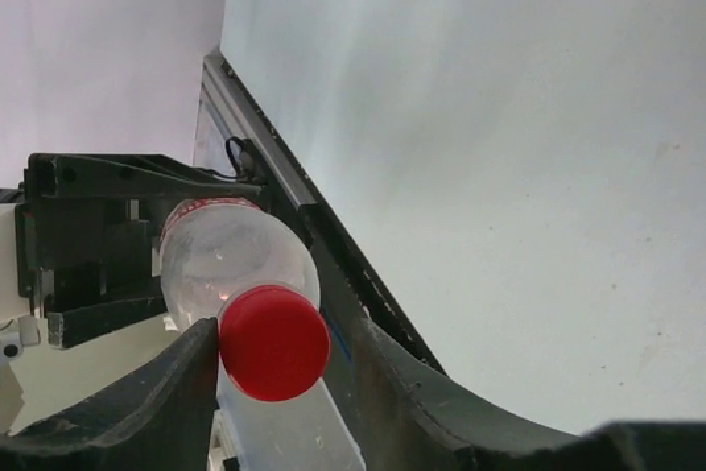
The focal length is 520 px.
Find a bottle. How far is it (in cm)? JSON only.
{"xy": [235, 265], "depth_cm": 21.0}
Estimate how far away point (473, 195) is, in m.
0.324
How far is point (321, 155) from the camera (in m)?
0.494
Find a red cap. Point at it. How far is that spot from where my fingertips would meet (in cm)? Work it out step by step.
Where the fingertips would meet: pixel (285, 321), depth: about 14.9 cm
Red cap: pixel (273, 333), depth: about 14.1 cm
Forward = object depth - fingertip depth = 14.1 - 14.9 = -0.8 cm
Right of the fingertips: about -0.3 cm
Down from the fingertips: about 0.2 cm
Total distance = sqrt(forward^2 + right^2 + down^2) = sqrt((-0.8)^2 + (-0.3)^2 + 0.2^2) = 0.9 cm
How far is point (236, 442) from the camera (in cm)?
87.0
